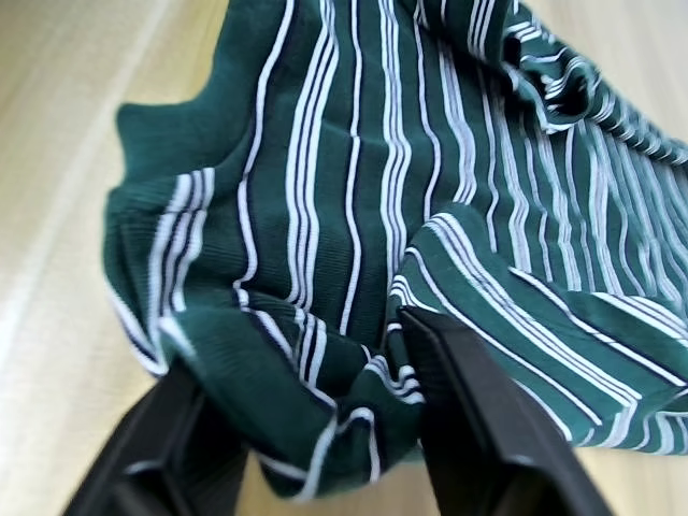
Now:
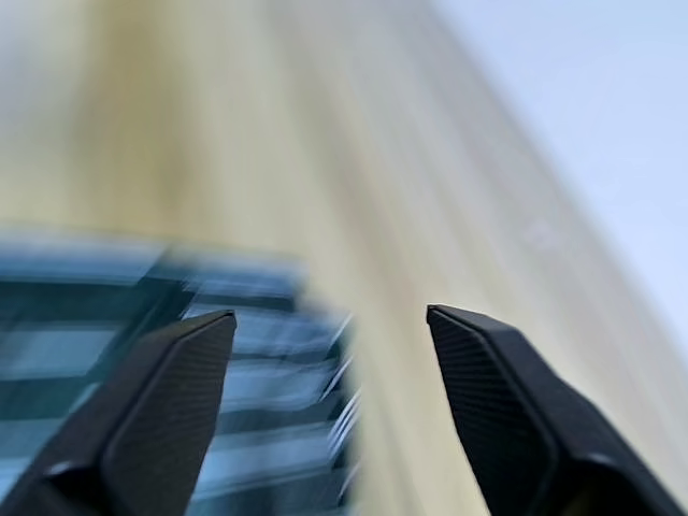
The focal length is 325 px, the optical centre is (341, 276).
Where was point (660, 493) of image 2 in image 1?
on the gripper
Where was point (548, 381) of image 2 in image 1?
on the gripper
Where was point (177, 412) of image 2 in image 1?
on the gripper
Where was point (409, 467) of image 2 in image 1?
out of view
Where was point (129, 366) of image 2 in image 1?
on the gripper
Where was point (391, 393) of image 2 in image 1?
out of view
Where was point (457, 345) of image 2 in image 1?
on the gripper
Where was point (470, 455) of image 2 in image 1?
on the gripper
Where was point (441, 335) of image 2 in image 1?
on the gripper
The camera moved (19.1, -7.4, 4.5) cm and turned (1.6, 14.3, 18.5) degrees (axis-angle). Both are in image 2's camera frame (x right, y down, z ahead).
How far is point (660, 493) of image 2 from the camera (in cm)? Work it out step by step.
In image 1: it moves with the camera, so can't triangulate
Depth by eye ≈ 4.4 cm
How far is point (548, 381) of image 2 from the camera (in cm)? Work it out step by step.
In image 1: it moves with the camera, so can't triangulate
Depth by eye ≈ 5.9 cm
